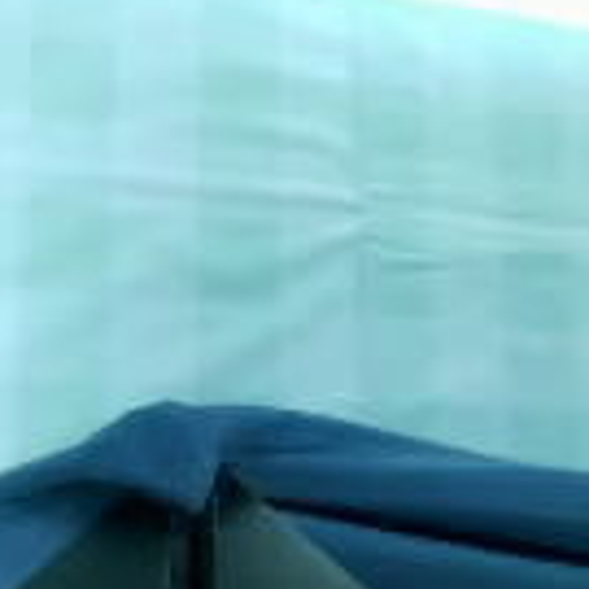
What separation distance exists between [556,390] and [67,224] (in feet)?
0.820

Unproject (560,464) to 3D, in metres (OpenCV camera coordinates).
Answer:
(0.127, 0.082, 0.512)

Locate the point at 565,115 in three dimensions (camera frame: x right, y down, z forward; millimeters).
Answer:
(139, -92, 558)

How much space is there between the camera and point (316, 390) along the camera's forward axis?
1.569 feet

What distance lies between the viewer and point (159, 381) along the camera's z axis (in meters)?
0.452

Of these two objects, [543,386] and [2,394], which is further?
[543,386]

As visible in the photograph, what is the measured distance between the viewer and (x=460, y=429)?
49.9 cm

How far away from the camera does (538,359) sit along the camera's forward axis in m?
0.525

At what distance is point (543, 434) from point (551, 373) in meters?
0.031

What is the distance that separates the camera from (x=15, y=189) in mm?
447

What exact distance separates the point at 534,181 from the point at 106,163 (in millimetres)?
218

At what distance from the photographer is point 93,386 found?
43.9 centimetres

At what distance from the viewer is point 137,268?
460 mm

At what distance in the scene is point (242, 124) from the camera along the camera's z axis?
493 millimetres

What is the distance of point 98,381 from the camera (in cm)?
44.1

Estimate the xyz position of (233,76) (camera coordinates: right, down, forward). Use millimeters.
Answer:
(-29, -103, 498)

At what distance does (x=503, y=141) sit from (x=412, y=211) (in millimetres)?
66

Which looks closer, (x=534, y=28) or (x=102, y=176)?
(x=102, y=176)

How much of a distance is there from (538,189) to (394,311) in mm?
104
